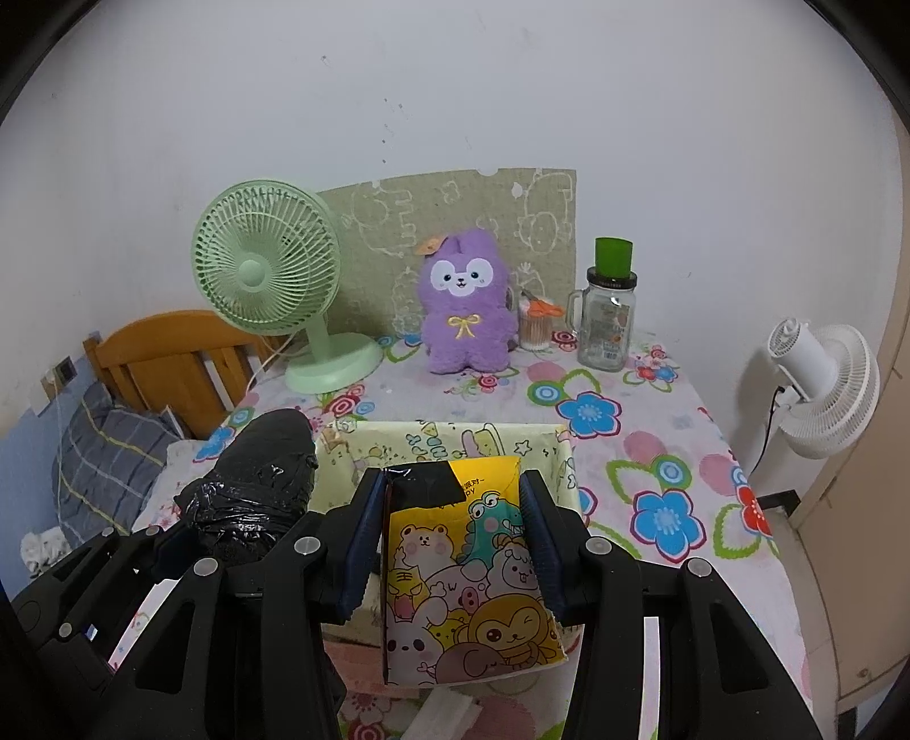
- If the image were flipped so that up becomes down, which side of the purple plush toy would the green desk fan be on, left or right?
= left
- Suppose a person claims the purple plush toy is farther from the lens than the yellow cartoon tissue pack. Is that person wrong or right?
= right
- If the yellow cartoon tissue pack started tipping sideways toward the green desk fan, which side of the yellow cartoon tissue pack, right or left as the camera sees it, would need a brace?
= left
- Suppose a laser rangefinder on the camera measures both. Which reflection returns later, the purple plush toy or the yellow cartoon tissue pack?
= the purple plush toy
